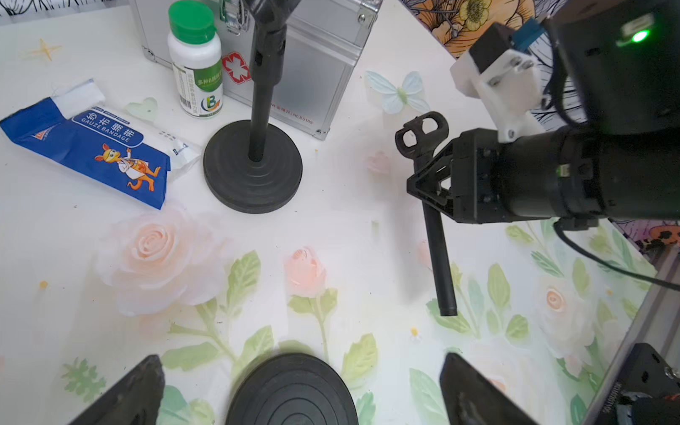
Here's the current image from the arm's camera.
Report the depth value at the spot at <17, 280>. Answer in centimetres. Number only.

21.5

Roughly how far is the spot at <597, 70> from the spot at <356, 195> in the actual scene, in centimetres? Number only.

24.4

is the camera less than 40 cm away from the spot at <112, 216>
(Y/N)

Y

